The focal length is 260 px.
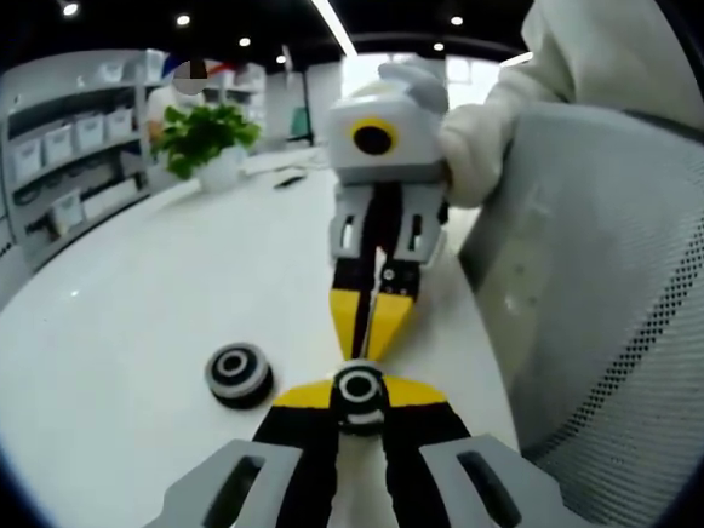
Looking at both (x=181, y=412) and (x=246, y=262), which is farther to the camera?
(x=246, y=262)

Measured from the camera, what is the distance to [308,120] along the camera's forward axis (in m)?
1.819

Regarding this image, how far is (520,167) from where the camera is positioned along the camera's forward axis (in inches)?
7.95

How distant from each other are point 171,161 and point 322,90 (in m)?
4.756

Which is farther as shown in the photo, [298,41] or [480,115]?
[298,41]

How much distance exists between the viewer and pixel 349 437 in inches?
4.43

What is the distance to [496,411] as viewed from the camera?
0.113 m

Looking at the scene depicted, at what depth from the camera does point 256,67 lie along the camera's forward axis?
3.377 metres

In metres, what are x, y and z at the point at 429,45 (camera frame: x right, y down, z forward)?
(1.474, -4.178, 3.433)

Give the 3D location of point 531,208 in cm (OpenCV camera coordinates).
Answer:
(16.0, -4.9, 18.5)

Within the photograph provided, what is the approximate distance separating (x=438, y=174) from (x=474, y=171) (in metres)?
0.081

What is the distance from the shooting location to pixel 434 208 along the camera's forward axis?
159 millimetres

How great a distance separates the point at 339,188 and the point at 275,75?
5324mm

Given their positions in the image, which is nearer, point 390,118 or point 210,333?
point 390,118

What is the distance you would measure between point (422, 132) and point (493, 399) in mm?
163

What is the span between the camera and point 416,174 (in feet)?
0.527

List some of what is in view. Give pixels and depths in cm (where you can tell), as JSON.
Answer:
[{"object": "potted plant", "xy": [209, 139], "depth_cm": 58.9}, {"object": "grey mesh chair", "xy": [614, 304]}, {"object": "wheel", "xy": [359, 388], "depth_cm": 12.1}]

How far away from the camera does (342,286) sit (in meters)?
0.161
